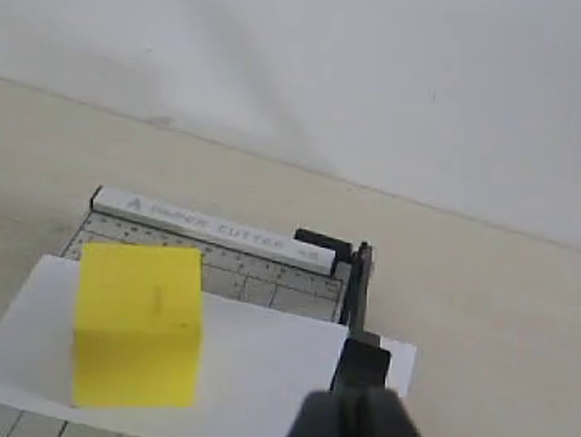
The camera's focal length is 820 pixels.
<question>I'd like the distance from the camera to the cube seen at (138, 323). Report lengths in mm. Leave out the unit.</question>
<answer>405</answer>
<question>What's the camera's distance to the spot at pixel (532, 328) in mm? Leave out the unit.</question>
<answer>578</answer>
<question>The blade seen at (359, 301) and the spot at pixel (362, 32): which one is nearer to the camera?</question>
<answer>blade seen at (359, 301)</answer>
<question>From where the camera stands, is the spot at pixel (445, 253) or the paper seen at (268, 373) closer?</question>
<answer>paper seen at (268, 373)</answer>
